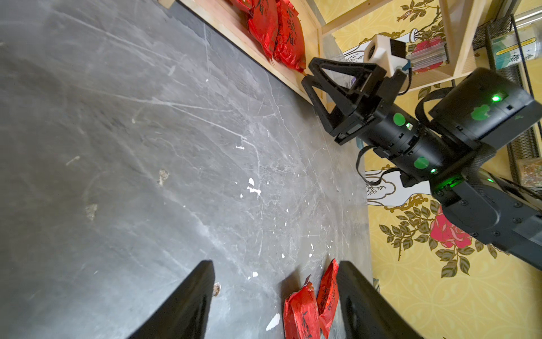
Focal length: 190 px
[request] Quick one: depth of point (x=411, y=30)? Tell me briefly.
[reply] 59.2 centimeters or so.
[request] Could you estimate how much farther point (x=399, y=131) is from the camera than point (x=89, y=278)? Answer in a sentence.
[reply] It's 11.8 centimeters farther away.
[request] Please report the distance between the lens and point (x=261, y=190). Tell me briefly.
[reply] 23.2 centimeters or so.
[request] I want to know how far point (x=460, y=181) is from the camera. Answer in a sentence.
[reply] It's 20.6 centimeters away.
[request] Let me know the depth of point (x=212, y=12). Answer in a sentence.
[reply] It's 16.8 centimeters away.
[request] Camera distance of point (x=199, y=247)? Answer in a sentence.
[reply] It's 16.2 centimeters away.
